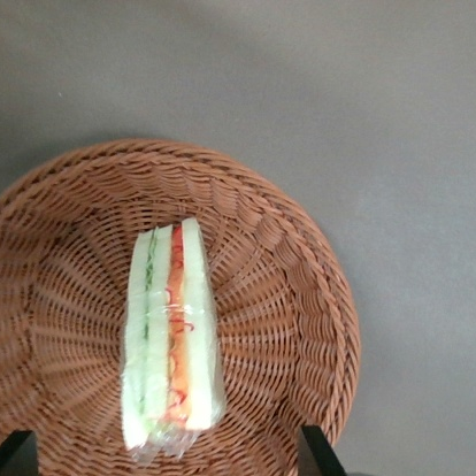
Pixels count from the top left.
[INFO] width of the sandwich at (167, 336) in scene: 57 millimeters
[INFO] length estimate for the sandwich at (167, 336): 150 millimeters
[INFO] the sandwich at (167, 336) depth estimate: 262 millimeters
